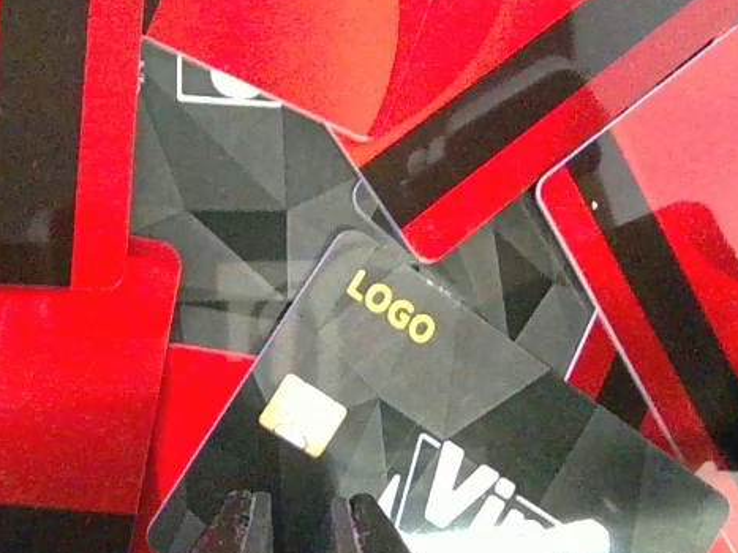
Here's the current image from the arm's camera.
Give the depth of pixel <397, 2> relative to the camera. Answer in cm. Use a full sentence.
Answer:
The distance from the camera to pixel <397, 2> is 10.4 cm.
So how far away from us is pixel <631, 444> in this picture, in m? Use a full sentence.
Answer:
From where the picture was taken, pixel <631, 444> is about 0.120 m away.
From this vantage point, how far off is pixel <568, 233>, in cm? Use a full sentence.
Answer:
The camera is separated from pixel <568, 233> by 11.5 cm.
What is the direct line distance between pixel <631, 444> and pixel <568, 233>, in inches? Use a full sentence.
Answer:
Pixel <631, 444> and pixel <568, 233> sit about 1.5 in from each other.
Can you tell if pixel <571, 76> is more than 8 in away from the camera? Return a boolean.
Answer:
False
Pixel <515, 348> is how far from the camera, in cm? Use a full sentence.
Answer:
The estimated depth of pixel <515, 348> from the camera is 11.2 cm.
